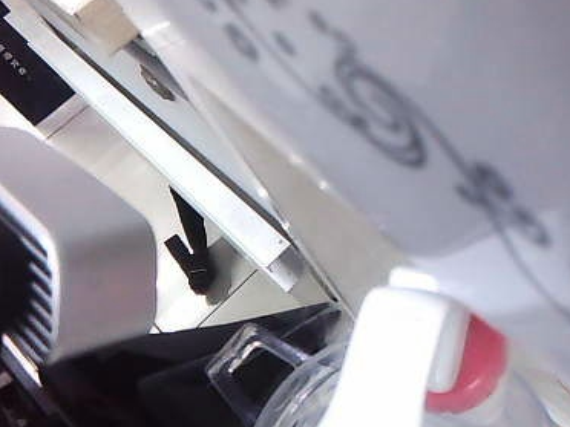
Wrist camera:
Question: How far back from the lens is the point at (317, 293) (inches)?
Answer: 18.2

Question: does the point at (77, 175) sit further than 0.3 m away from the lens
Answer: no

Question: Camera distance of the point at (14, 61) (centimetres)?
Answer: 144.2

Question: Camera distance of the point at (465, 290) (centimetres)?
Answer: 8.7

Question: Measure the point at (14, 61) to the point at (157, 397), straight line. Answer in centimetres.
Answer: 138.4

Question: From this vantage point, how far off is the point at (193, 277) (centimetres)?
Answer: 115.7

